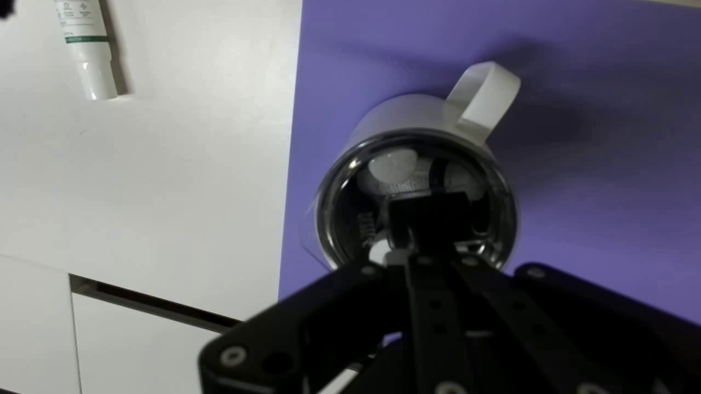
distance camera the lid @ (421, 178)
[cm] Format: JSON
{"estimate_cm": 17.3}
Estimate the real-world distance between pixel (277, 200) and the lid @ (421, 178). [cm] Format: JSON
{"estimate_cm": 14.0}
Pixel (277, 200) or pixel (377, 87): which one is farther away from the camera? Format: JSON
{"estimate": "pixel (277, 200)"}
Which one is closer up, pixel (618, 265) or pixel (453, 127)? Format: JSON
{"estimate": "pixel (453, 127)"}
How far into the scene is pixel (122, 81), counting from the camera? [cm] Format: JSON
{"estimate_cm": 26.8}
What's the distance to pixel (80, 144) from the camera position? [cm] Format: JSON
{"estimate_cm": 29.2}
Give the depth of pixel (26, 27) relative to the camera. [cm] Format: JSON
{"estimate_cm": 26.4}
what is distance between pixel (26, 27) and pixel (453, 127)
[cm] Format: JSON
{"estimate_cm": 28.7}
